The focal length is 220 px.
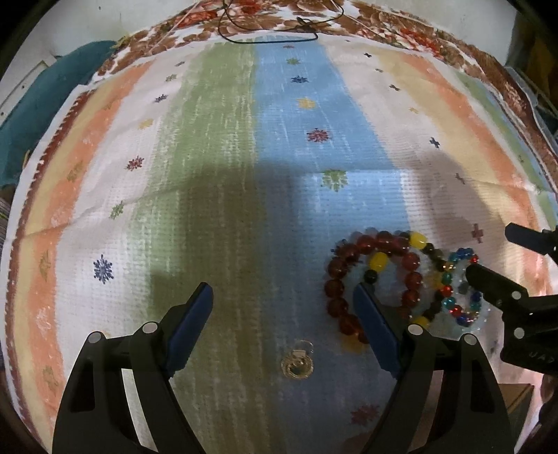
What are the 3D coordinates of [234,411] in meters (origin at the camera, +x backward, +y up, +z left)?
(-0.097, -0.114, 0.030)

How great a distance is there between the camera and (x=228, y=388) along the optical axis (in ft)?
0.34

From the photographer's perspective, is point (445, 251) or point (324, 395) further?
point (445, 251)

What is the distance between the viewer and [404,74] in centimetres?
25.9

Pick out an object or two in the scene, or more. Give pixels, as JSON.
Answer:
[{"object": "black cord", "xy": [272, 35]}, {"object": "small gold ring", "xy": [296, 363]}]

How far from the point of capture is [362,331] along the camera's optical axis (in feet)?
0.38

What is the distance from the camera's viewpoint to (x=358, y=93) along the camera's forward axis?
219 millimetres

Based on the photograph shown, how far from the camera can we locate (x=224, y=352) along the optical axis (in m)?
0.12

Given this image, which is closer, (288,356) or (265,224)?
(288,356)

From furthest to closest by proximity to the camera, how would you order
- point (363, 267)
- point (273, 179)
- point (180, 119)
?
point (180, 119)
point (273, 179)
point (363, 267)

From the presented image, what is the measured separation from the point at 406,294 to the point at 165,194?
197 millimetres

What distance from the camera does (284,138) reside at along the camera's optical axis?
183mm

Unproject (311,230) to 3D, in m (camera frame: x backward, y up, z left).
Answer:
(-0.148, 0.000, -0.020)

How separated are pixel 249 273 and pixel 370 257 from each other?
0.08 meters

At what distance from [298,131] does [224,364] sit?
0.20 metres

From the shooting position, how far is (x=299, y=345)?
4.69 inches

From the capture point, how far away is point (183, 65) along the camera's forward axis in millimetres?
262

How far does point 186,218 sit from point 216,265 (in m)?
0.04
